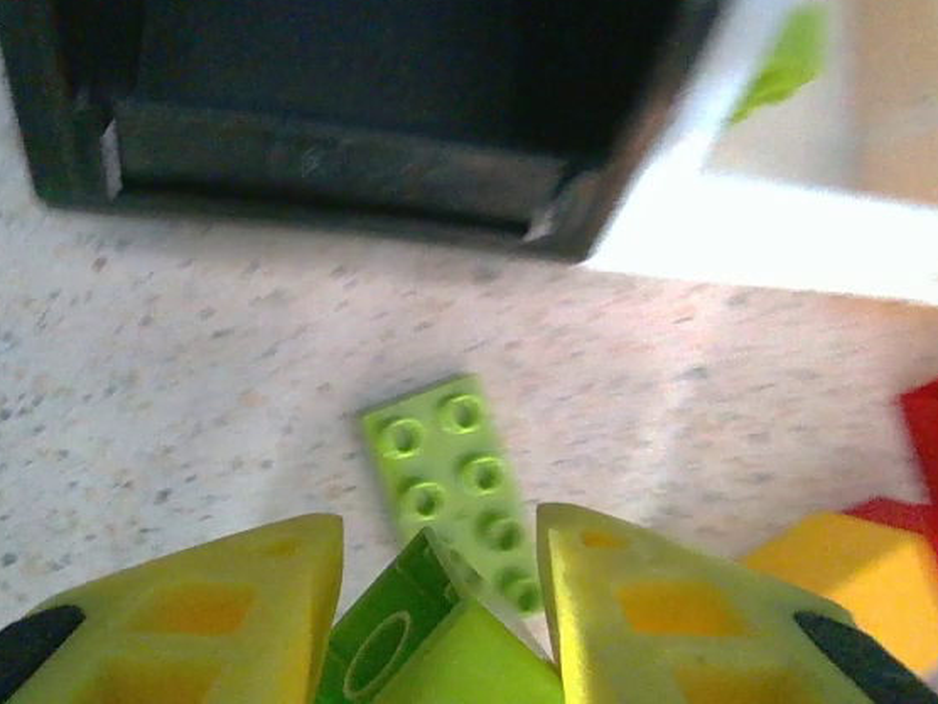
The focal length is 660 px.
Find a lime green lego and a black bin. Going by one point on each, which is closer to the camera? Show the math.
Lime green lego: pixel (398, 655), depth ≈ 7.9 cm
Black bin: pixel (341, 173), depth ≈ 13.5 cm
Compare the depths: 7.9 < 13.5
Closer: lime green lego
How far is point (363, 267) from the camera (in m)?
0.172
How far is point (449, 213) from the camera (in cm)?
14.5
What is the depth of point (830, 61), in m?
0.216
